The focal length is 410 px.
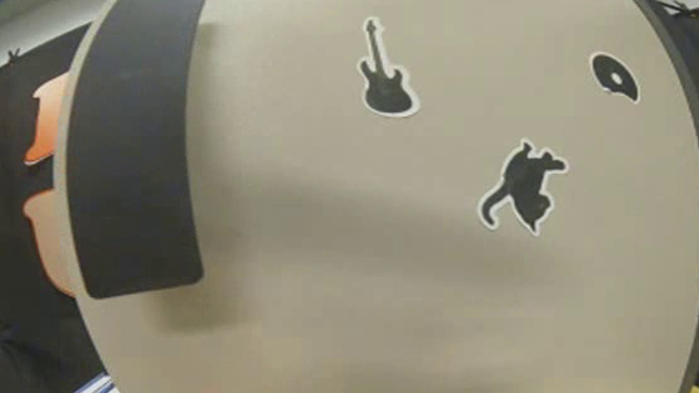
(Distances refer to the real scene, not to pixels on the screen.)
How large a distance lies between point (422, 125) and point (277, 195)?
59 mm

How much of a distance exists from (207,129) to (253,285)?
62 millimetres

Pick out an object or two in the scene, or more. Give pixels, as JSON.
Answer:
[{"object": "guitar sticker", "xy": [386, 71]}, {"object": "pale cabinet door", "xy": [403, 338]}, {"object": "cat sticker", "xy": [523, 187]}, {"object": "small rounded sticker", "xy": [615, 76]}, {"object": "long dark handle", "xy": [139, 136]}]

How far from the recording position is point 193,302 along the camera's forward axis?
0.420 ft

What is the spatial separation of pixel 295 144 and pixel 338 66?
0.121ft

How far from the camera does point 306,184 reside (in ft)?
0.46

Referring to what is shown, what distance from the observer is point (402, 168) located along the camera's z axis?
147mm

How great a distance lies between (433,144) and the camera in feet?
0.49

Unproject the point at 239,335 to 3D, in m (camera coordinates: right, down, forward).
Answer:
(-0.039, 0.052, 0.131)

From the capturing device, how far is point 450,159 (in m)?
0.15

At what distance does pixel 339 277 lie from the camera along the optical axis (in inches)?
5.50

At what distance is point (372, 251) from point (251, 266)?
0.04 m

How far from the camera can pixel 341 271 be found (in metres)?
0.14

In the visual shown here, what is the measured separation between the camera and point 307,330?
136mm

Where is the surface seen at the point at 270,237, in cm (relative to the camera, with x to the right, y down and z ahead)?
(-2.6, 1.5, 13.5)
